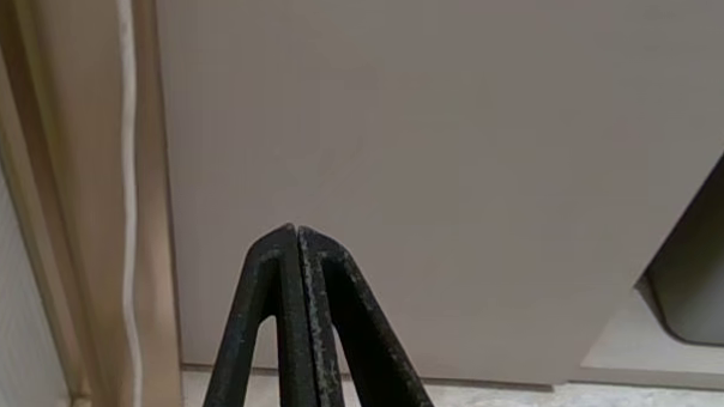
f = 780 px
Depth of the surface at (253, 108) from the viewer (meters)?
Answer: Looks like 0.541 m.
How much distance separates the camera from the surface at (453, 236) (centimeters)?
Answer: 65.5 cm or so.
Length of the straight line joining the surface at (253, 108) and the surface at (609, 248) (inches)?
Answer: It's about 12.7 in.
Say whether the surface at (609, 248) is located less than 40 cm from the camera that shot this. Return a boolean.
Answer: false
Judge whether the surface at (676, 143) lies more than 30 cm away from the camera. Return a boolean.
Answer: true
